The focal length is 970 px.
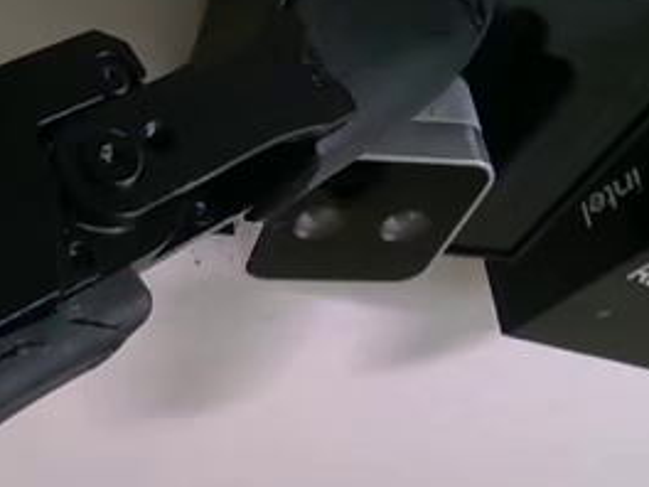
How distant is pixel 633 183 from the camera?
272 millimetres

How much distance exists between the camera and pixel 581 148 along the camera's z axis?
223 mm

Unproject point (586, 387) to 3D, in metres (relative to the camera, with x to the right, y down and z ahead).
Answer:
(0.120, 0.067, 0.457)

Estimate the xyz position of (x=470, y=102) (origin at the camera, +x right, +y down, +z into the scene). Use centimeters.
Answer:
(2.7, -2.6, 19.3)

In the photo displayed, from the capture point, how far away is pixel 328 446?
0.480m

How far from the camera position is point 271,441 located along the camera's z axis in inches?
18.21

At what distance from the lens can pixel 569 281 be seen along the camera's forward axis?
0.930 ft

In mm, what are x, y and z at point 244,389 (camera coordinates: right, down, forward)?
(-34, 62, 404)

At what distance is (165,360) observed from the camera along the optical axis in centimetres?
37.0

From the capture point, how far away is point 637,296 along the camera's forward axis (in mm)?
287

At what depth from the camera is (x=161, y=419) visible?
42.2 centimetres

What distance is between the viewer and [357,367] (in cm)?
40.2
